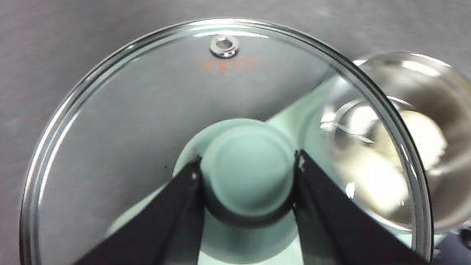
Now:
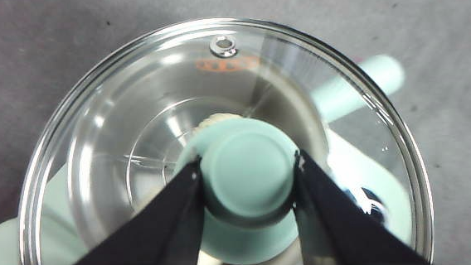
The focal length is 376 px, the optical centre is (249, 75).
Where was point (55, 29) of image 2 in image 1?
hidden
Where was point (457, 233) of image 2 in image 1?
out of view
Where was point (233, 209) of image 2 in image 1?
moved
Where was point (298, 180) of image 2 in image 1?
on the gripper
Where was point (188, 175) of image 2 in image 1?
on the gripper
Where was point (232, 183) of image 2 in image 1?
moved
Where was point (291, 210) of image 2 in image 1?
moved
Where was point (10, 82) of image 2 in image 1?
hidden
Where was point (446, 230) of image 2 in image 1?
out of view
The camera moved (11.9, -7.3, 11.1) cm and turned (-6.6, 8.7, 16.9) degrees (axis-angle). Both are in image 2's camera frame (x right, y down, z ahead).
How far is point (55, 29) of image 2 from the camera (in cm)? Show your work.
Same point in image 1: hidden, so can't triangulate
Depth by eye ~ 38.7 cm
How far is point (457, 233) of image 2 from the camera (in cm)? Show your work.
Same point in image 1: out of view, so can't triangulate
Depth by eye ~ 36.4 cm
